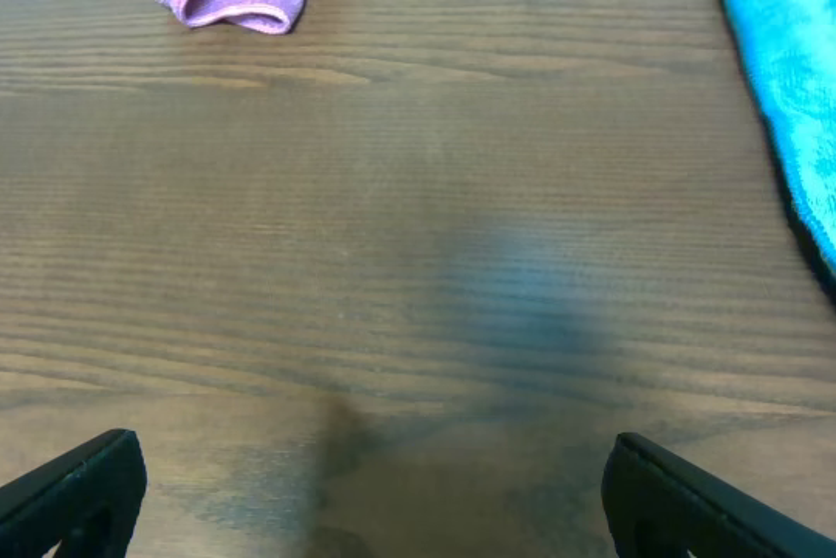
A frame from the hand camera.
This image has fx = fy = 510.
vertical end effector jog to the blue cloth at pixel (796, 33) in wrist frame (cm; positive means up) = +7.3
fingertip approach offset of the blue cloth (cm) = 21.9
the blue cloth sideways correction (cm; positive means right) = +22.2
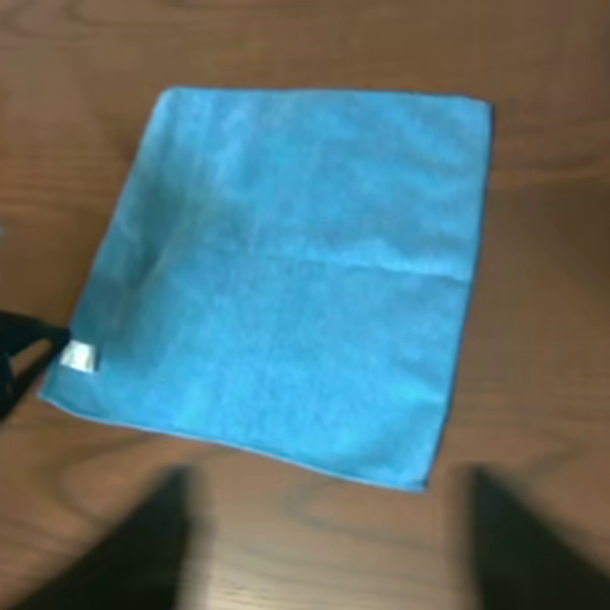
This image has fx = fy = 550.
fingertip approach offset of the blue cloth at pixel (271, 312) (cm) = 29.7
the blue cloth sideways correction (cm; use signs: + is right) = -3.9
